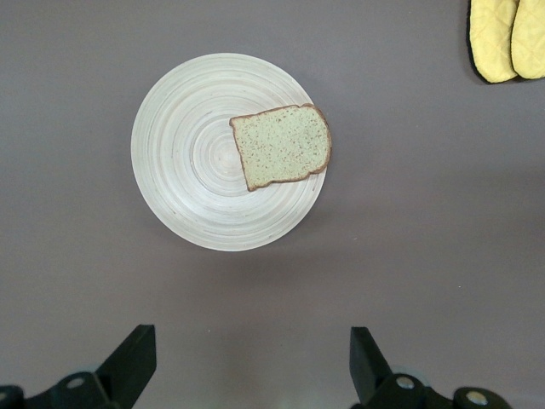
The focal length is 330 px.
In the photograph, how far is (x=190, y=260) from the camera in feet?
1.893

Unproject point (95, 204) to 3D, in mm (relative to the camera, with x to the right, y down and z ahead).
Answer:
(-304, -6, 556)

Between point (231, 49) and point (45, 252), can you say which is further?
point (45, 252)

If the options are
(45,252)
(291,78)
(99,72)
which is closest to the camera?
(291,78)

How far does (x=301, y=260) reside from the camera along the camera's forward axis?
57.5cm

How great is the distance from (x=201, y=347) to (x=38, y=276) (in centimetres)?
31.6

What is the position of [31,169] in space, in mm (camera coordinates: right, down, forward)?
(-404, -64, 543)

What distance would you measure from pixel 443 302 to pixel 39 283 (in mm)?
722

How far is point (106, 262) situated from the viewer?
576 mm

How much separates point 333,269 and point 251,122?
0.936 feet

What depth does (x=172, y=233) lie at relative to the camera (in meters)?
0.569

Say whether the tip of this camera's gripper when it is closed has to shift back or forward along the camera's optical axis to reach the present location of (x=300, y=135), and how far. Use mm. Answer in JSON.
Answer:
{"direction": "forward", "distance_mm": 319}

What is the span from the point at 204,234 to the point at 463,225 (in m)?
0.435

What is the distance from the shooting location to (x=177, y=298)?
1.935 ft

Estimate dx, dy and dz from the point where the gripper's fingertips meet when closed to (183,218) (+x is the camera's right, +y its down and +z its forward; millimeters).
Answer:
(-140, -45, 377)

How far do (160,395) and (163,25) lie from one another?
656mm

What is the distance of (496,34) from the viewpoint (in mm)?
479

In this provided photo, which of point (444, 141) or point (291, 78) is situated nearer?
point (291, 78)

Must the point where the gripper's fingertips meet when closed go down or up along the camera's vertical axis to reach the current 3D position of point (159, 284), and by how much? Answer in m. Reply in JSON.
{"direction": "down", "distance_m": 0.073}

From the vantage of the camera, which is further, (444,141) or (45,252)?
(45,252)

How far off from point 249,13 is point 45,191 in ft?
1.450

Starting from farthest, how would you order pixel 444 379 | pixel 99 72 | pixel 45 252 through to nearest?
1. pixel 444 379
2. pixel 45 252
3. pixel 99 72

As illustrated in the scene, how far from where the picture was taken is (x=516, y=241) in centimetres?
55.9

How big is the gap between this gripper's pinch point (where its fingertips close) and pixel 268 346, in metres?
0.483

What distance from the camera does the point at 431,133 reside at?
525 millimetres

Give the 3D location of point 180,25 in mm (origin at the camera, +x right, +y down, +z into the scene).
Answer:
(-145, -279, 501)

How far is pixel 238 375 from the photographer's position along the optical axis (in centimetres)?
62.0
